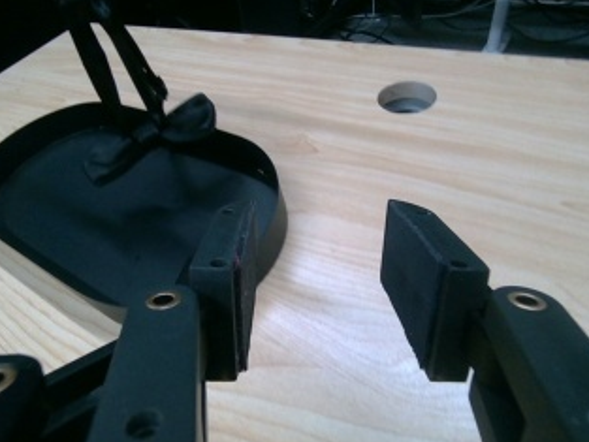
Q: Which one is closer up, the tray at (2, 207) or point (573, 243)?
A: point (573, 243)
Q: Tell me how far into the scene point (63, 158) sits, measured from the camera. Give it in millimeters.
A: 384
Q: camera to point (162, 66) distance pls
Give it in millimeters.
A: 479
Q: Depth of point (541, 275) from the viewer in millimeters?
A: 230
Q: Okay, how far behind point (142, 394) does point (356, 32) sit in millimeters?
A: 1729
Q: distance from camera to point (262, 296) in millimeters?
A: 251
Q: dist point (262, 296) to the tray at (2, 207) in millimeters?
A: 264
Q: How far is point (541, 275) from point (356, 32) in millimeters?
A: 1774
